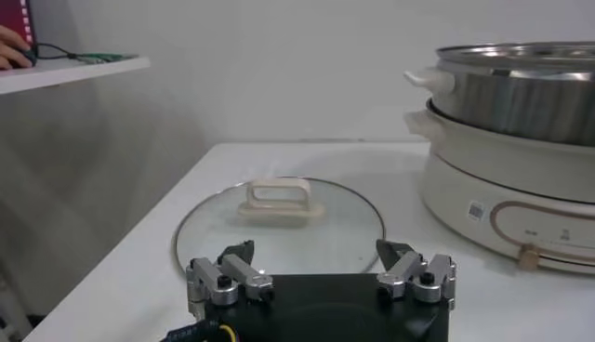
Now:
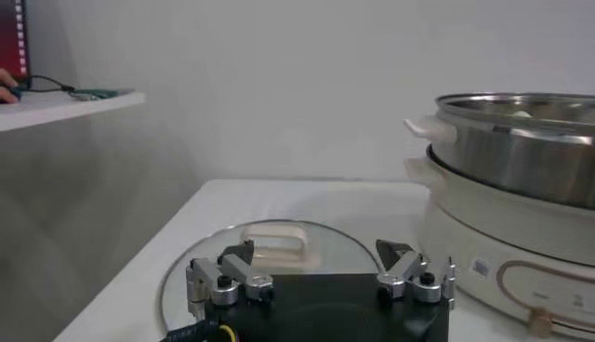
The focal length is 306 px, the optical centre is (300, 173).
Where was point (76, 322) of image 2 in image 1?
[100, 265]
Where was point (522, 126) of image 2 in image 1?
[522, 68]
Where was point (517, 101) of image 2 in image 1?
[519, 52]
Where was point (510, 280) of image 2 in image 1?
[503, 219]
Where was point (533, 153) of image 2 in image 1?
[529, 94]
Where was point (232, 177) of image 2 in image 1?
[238, 140]
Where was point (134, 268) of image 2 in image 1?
[149, 221]
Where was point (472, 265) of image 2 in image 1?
[468, 209]
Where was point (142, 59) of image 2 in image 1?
[143, 22]
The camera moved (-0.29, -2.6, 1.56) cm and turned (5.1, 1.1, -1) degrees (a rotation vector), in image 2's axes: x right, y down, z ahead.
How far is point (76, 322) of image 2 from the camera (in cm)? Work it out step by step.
Same point in image 1: (100, 265)
Lens distortion: small
Without the rotation = (100, 265) rotated by (-5.1, -1.1, 1) degrees = (83, 293)
Shift in y = 293 - 322 = -29 px
Pixels from centre = 293 - 173 = 120 px
Depth = (focal length * move down - pixels from centre * move ahead) / shift = (306 * (-2.6) - 120 * 1.56) / (-29) = (-795.6 - 187.2) / (-29) = -982.8 / (-29) = 33.9 cm
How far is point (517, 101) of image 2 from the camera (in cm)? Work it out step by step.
Same point in image 1: (519, 52)
Lens distortion: small
Without the rotation = (519, 52) rotated by (-5.1, -1.1, 1) degrees = (506, 87)
Shift in y = 87 - 101 = -14 px
Pixels from centre = 87 - 173 = -86 px
Depth = (focal length * move down - pixels from centre * move ahead) / shift = (306 * (-2.6) - (-86) * 1.56) / (-14) = (-795.6 - (-134.16)) / (-14) = -661.44 / (-14) = 47.2 cm
